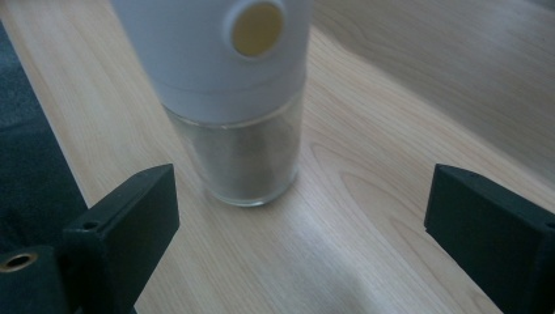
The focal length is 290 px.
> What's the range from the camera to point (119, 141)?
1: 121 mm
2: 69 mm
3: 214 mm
3
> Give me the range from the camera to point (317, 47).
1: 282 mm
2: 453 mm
1
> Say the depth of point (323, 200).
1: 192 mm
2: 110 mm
1
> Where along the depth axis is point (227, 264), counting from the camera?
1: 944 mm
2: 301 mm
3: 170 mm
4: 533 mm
3
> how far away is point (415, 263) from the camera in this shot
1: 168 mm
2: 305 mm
1
